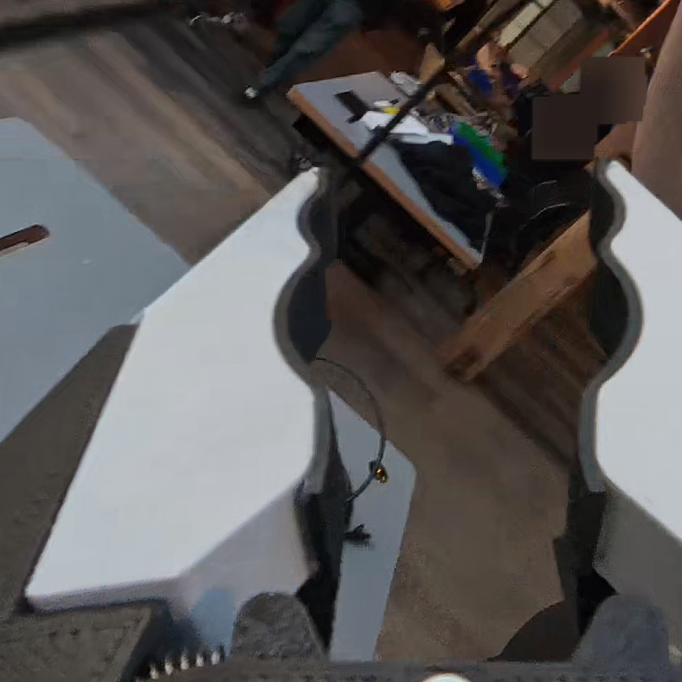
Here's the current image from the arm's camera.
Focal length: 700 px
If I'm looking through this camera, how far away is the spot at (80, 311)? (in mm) 857 millimeters
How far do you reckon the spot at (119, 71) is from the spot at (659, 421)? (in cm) 335.9 centimeters
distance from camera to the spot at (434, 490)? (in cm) 258.1 centimeters
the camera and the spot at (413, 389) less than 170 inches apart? Yep
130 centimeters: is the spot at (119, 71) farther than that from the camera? Yep
